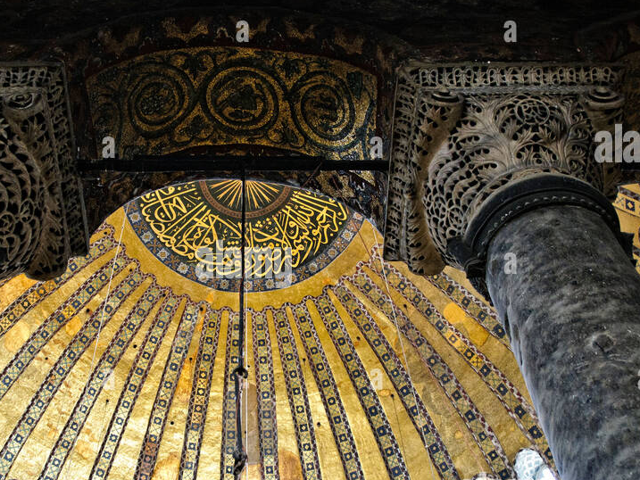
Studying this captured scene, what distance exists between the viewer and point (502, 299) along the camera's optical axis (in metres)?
4.50

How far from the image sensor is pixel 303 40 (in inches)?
249

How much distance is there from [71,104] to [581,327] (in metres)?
3.55

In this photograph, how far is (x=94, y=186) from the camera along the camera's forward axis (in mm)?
6195

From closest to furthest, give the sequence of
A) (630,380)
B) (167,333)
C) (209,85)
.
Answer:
1. (630,380)
2. (209,85)
3. (167,333)

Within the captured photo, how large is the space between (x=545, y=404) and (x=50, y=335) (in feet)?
31.1

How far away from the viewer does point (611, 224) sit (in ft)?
15.6

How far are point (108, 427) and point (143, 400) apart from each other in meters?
0.63

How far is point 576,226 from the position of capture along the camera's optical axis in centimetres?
449

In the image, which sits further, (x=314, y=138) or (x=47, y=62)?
(x=314, y=138)

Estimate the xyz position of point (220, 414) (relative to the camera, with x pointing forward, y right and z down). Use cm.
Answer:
(1284, -145, 254)

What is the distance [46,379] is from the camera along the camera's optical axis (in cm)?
1190

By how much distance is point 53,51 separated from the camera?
563cm

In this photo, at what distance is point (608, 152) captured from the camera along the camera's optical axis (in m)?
5.34

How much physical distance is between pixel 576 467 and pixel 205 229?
10.1 metres

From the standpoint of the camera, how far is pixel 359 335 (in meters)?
12.8

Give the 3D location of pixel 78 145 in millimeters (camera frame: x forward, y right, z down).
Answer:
(5986, -1628, -635)

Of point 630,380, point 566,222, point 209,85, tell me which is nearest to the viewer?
point 630,380

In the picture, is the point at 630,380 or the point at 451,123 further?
the point at 451,123

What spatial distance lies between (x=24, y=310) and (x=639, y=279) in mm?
9352

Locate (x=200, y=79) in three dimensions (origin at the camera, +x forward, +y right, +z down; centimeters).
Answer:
(645, -86, -114)

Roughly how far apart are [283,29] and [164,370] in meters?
7.46
